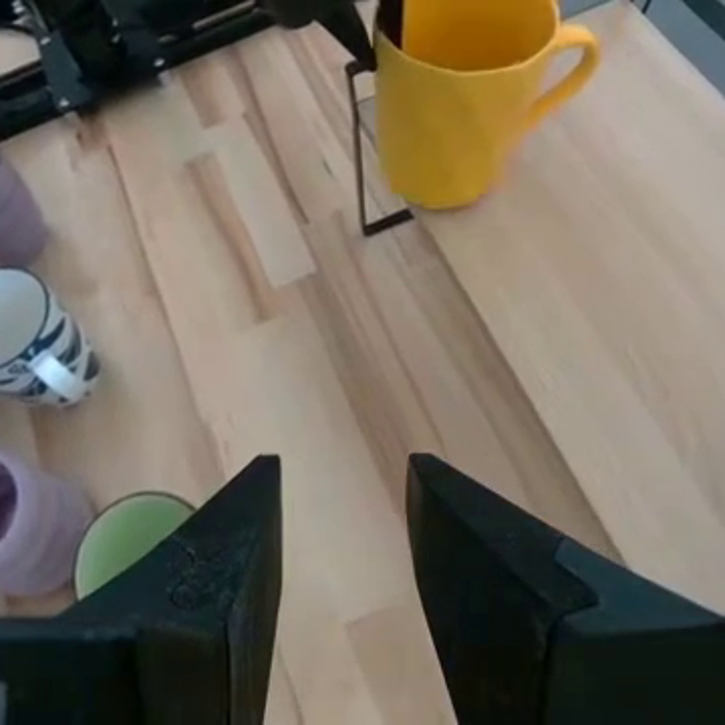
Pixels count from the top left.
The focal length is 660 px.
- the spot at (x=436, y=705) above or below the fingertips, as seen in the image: Below
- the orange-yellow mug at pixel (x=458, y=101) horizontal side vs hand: Right
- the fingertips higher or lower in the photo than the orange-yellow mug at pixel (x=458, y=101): Lower
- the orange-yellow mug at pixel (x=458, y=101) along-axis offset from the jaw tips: 9 inches
